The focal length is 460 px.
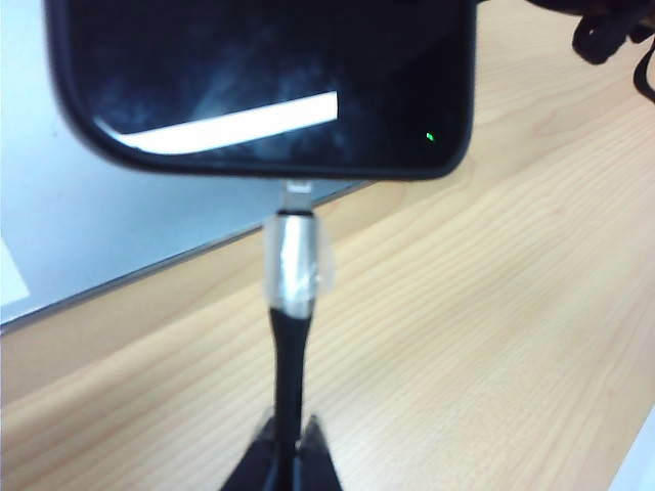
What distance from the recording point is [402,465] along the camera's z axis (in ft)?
0.616

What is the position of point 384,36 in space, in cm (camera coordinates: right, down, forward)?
(0.9, -3.8, 8.5)

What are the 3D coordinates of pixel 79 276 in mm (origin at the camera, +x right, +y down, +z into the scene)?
(-75, 9, 136)

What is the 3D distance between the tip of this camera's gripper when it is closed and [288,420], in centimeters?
1.6

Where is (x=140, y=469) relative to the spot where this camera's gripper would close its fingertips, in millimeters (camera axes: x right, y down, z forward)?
(-50, 30, 48)

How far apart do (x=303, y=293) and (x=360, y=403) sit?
127mm

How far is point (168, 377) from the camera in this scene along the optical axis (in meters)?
0.156

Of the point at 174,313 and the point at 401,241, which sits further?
the point at 401,241

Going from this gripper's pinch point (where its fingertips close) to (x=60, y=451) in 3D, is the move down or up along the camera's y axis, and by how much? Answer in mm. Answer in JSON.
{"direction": "down", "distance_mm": 21}

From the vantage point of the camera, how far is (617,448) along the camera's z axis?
0.848ft

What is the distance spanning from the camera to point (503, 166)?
304 millimetres

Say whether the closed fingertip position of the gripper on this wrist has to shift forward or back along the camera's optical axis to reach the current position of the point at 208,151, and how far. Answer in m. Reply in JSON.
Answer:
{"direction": "back", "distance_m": 0.024}

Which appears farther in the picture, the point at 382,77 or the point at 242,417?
the point at 242,417

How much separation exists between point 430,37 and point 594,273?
0.904 ft

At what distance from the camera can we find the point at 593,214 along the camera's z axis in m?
0.340

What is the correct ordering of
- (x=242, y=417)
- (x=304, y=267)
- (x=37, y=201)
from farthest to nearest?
(x=242, y=417)
(x=37, y=201)
(x=304, y=267)

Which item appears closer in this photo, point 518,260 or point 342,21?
point 342,21

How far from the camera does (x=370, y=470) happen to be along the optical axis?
0.591ft

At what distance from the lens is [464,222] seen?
26.3 centimetres

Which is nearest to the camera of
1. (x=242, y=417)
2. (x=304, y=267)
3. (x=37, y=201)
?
(x=304, y=267)

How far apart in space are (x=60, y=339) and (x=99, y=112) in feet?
0.356

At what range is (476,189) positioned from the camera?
281mm

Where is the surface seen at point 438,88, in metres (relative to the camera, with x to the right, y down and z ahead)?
(0.020, -0.032, 0.093)

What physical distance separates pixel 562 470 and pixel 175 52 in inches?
9.99

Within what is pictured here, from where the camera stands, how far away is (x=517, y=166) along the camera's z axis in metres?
0.312

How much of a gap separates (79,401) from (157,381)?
0.074 ft

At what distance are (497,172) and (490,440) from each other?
0.164m
